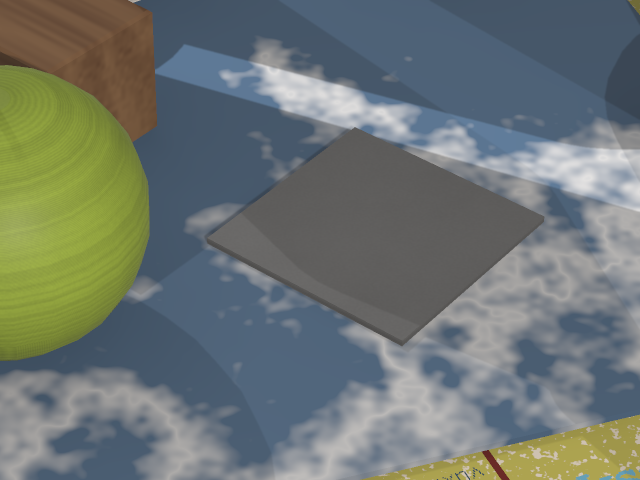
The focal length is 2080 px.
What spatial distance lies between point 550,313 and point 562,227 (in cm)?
3.8

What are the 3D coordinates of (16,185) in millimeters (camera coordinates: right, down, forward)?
(-74, -13, 510)

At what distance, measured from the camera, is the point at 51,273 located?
516 mm

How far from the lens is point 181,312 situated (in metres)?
0.573

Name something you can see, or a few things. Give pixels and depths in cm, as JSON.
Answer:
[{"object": "tile", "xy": [376, 234], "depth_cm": 59.7}]

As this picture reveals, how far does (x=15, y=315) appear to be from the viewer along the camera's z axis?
51.9 centimetres

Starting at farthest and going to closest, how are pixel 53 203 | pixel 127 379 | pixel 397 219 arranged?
1. pixel 397 219
2. pixel 127 379
3. pixel 53 203

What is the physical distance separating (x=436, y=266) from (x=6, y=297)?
0.132 meters

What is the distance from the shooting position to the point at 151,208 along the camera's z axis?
1.996 ft

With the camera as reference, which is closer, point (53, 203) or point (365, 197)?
point (53, 203)

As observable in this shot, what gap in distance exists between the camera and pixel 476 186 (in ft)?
2.018

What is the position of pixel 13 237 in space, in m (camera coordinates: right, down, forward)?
(-0.075, -0.001, 0.510)

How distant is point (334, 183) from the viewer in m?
0.615

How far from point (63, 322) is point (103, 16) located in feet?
0.387

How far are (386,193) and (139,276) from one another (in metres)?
0.079

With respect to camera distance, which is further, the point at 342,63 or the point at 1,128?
the point at 342,63

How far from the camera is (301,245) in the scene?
23.34 inches

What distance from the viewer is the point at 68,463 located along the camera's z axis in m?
0.528
